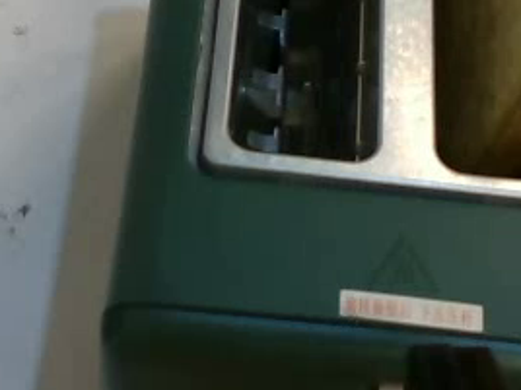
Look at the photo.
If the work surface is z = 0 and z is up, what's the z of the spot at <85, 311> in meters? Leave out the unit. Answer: 0.00
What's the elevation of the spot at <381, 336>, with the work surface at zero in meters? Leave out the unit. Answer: 0.17
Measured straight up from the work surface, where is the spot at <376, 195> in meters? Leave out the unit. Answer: 0.17
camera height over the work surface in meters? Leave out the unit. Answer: 0.39
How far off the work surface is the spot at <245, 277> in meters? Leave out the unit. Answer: 0.17
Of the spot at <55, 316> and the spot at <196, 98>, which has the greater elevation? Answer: spot at <196, 98>
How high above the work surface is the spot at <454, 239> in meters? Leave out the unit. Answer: 0.17
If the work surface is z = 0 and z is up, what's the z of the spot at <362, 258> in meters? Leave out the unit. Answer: 0.17
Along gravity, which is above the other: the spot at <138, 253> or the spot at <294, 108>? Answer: spot at <138, 253>
